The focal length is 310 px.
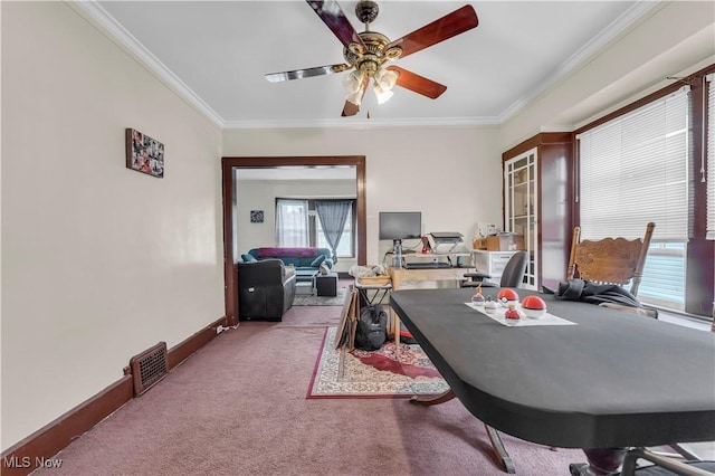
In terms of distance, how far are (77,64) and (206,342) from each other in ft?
8.58

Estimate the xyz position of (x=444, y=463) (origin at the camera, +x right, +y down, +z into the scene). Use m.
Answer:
(0.43, 1.13, 1.55)

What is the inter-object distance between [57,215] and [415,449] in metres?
2.31

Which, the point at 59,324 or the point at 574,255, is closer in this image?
the point at 59,324

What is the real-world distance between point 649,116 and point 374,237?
2.66m

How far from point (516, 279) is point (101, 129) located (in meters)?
3.24

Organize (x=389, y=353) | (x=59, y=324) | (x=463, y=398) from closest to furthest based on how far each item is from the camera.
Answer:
(x=463, y=398) < (x=59, y=324) < (x=389, y=353)

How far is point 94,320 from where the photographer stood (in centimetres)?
193

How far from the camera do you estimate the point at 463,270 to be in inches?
131

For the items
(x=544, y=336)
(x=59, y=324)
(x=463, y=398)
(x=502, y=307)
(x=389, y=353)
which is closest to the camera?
(x=463, y=398)

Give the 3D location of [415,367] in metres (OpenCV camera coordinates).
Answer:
(0.49, 1.09, 2.62)

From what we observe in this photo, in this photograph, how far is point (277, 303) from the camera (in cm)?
407

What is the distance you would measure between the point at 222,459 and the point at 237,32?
2629 millimetres

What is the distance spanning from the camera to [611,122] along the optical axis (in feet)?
8.24

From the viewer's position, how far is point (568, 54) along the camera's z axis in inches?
95.0

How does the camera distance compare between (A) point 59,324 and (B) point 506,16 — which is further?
(B) point 506,16

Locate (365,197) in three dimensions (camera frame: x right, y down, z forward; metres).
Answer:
(0.10, -0.51, 3.87)

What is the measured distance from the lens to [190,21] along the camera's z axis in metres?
2.04

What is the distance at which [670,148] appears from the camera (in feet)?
6.68

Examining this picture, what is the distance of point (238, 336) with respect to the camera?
11.6 ft

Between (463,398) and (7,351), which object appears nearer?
(463,398)

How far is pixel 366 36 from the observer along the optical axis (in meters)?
1.69

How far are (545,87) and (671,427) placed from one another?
3066mm
